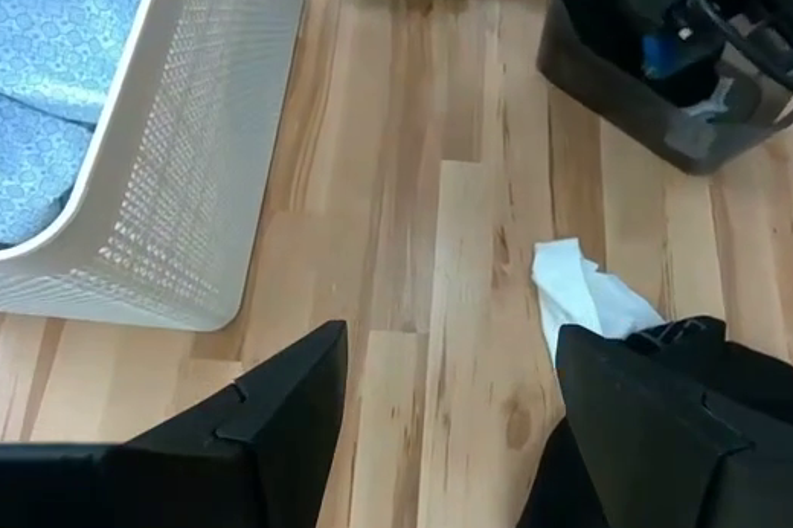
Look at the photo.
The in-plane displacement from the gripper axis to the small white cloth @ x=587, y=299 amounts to 4.4 inches to the right and 3.3 inches down.
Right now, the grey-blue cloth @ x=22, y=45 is 11.0 inches from the gripper tips.
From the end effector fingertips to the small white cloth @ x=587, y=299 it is 10.3 inches.
